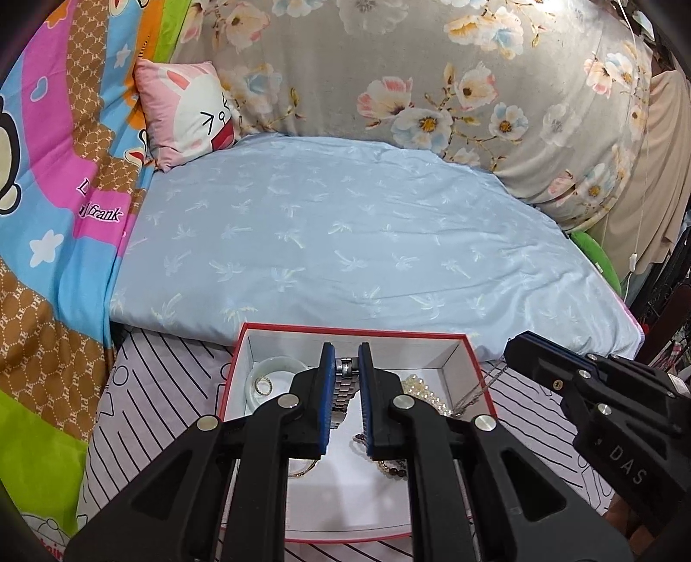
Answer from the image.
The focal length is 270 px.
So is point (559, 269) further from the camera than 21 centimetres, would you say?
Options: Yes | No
Yes
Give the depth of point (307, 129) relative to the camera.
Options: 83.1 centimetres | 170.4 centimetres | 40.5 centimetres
83.1 centimetres
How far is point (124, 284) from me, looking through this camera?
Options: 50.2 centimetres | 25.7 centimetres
25.7 centimetres
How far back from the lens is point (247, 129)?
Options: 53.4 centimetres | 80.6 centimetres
80.6 centimetres
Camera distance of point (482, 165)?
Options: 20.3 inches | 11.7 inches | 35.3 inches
35.3 inches
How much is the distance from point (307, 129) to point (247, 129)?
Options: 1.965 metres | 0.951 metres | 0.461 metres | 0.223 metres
0.223 metres
